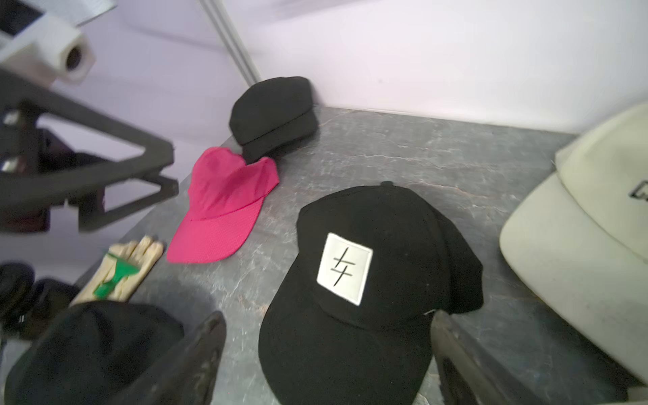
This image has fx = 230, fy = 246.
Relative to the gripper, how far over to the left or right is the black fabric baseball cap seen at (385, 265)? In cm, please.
For the black fabric baseball cap seen at (385, 265): 4.9 cm right.

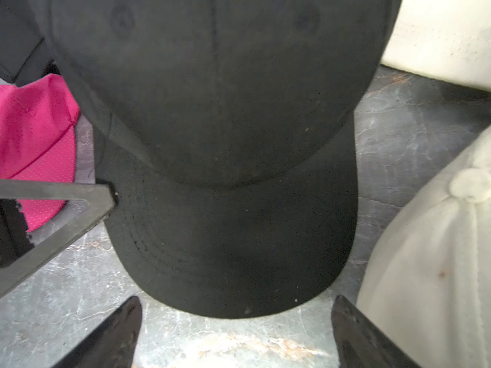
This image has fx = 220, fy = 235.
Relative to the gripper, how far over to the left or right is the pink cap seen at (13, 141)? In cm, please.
For the pink cap seen at (13, 141): 25.8 cm left.

